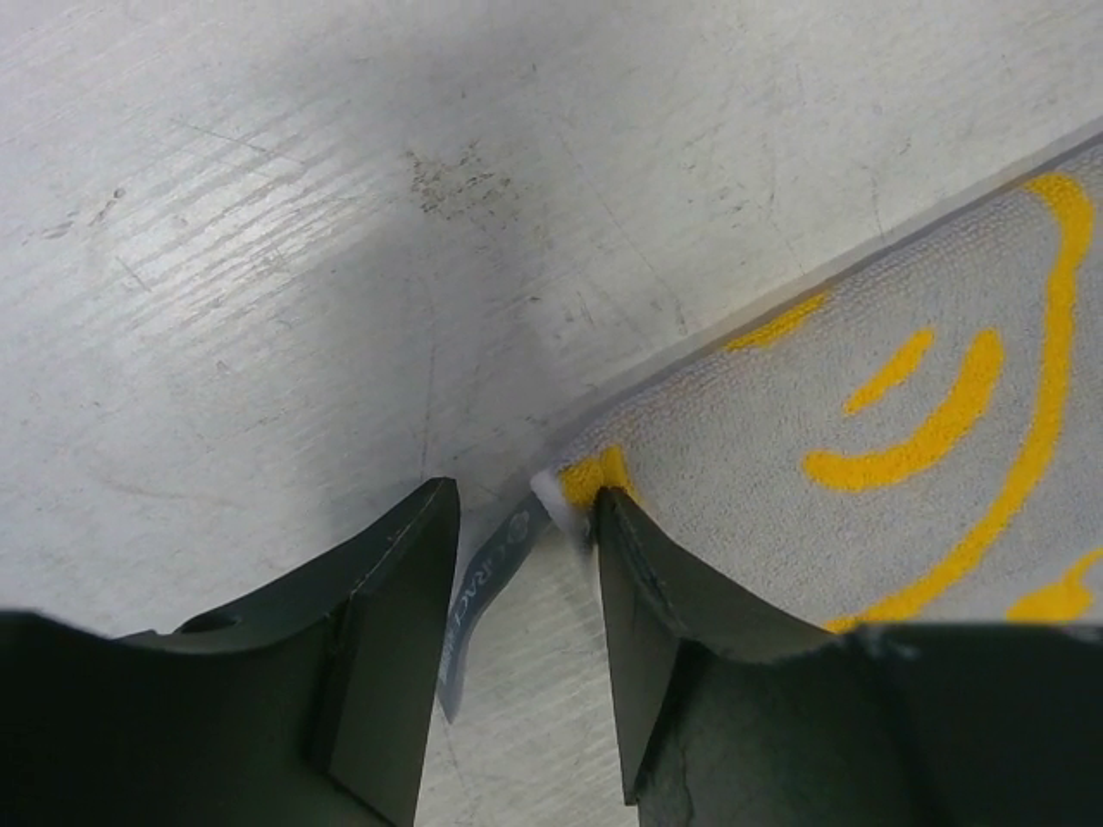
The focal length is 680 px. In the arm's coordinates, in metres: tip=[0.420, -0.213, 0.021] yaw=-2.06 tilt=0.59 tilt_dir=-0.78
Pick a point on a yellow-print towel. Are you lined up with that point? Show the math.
Yellow-print towel: at (883, 455)
Going straight down, the gripper lands at: (521, 487)
Error right in the image: about 0.090 m
Error up in the image: about 0.004 m
Image right, in the arm's axes = (cos(yaw), sin(yaw)) = (cos(-2.06), sin(-2.06)) = (-0.470, -0.883)
Image up, in the arm's axes = (-sin(yaw), cos(yaw)) = (0.883, -0.470)
Move = error right * image right + error up * image up = 0.090 * (-0.470, -0.883) + 0.004 * (0.883, -0.470) = (-0.039, -0.081) m
Target = tip + move = (0.420, -0.213) + (-0.039, -0.081) = (0.381, -0.294) m
Length of the move = sqrt((-0.039)^2 + (-0.081)^2) = 0.090 m
Lined up (within 0.02 m)? 0.090 >= 0.02, so no
